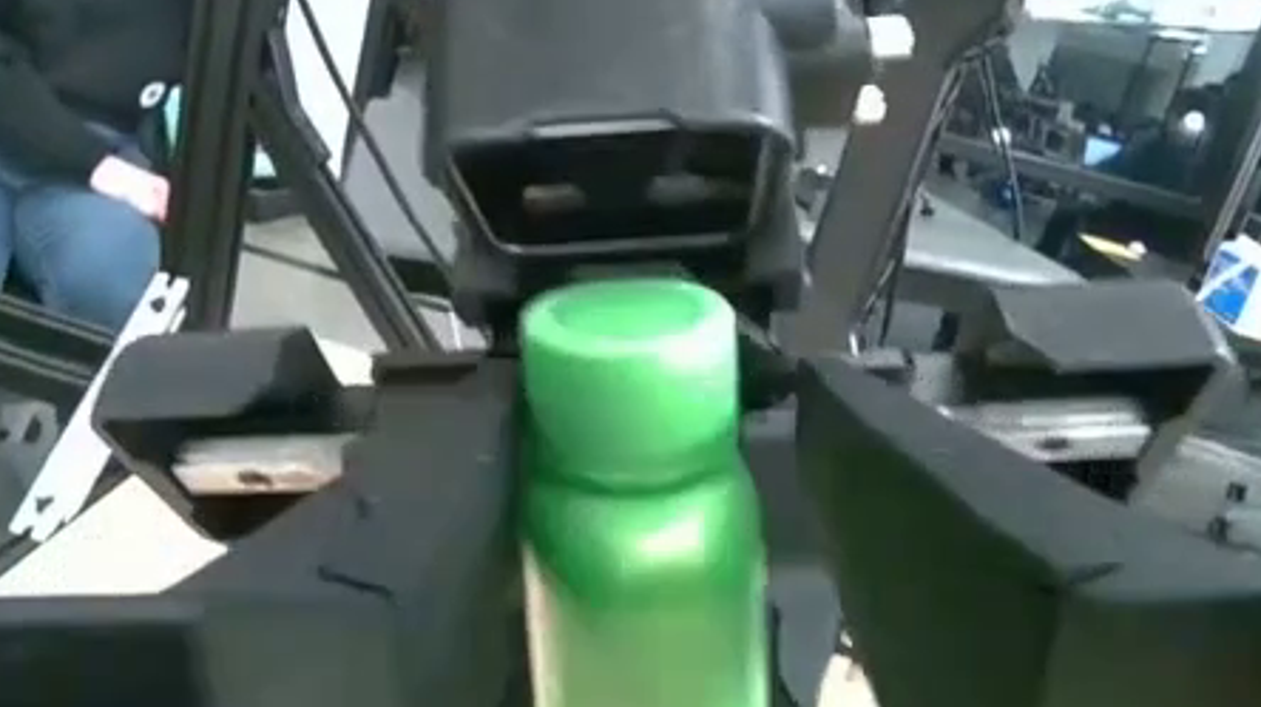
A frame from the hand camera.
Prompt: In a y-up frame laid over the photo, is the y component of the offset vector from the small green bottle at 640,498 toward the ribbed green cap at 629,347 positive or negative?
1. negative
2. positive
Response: 2

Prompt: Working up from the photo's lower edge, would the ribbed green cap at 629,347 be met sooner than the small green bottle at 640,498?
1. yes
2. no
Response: 2

